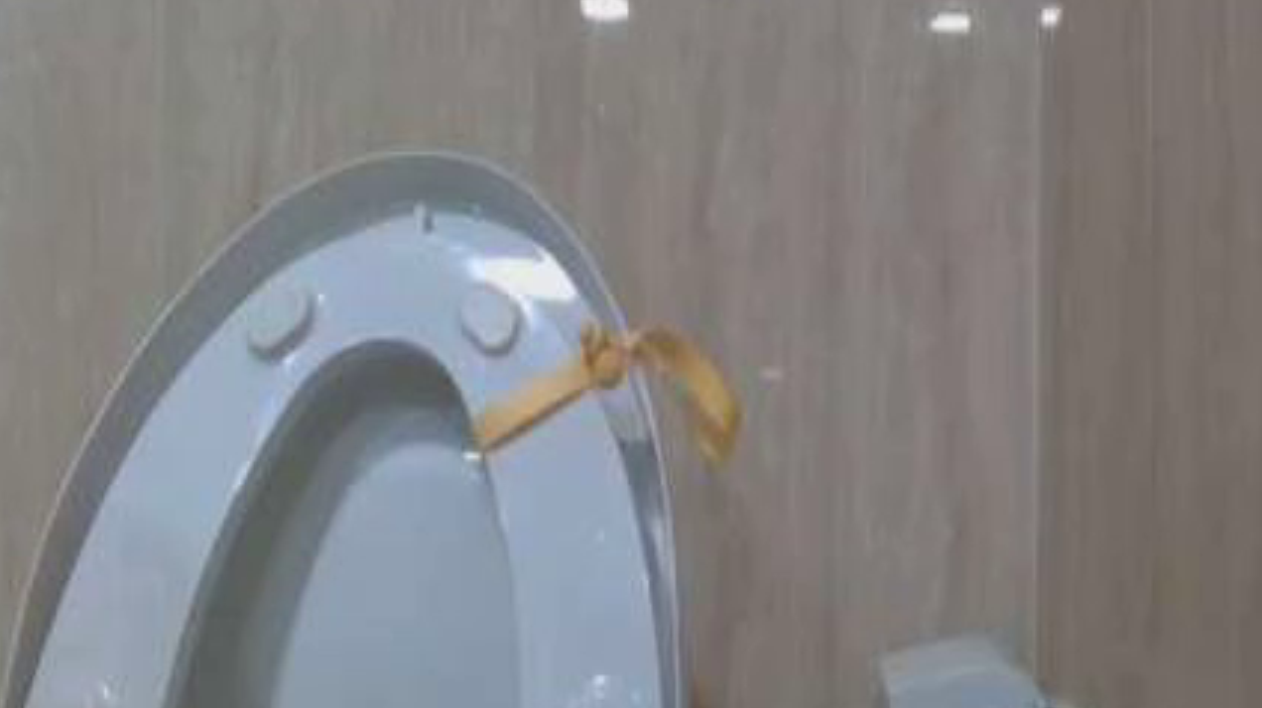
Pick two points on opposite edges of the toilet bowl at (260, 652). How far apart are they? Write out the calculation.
Real size ≈ 38.3 cm
Edges: (17, 647), (677, 662)
Size in the image = √((677 - 17)² + (662 - 647)²) = 660 px
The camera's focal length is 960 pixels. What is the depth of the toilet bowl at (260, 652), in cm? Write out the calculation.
Depth = focal length · real size / size in the image = 960 · 38.3 / 660 = 55.7 cm
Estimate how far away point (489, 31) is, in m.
0.862
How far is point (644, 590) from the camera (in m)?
0.536
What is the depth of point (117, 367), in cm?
83.3
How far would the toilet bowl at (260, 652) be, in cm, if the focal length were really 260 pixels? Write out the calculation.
Depth = focal length · real size / size in the image = 260 · 38.3 / 660 = 15.1 cm
